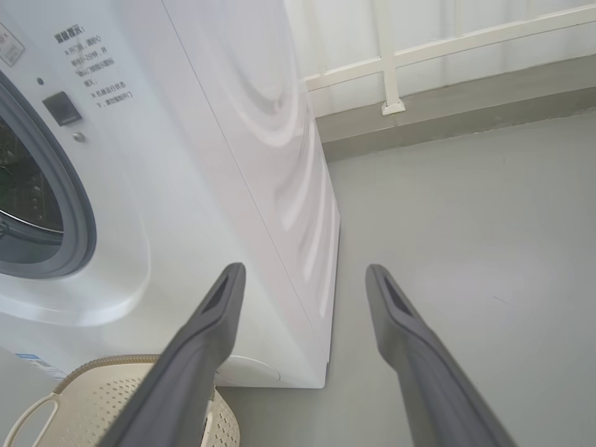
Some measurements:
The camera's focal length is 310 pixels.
Q: What is the distance between the camera and the low grey ledge located at (521, 100) in millimeters?
A: approx. 904 millimetres
Q: Which is nearer to the camera, would you say: the spot at pixel (531, 301) or the spot at pixel (190, 339)?
A: the spot at pixel (190, 339)
Q: Estimate depth: the spot at pixel (429, 54). Use millimeters.
A: approx. 999 millimetres
Q: The spot at pixel (213, 86) is it farther from camera than the spot at pixel (101, 121)? (yes/no)
A: yes
Q: The spot at pixel (588, 32) and the spot at pixel (259, 414): which one is nearer to the camera?
A: the spot at pixel (259, 414)
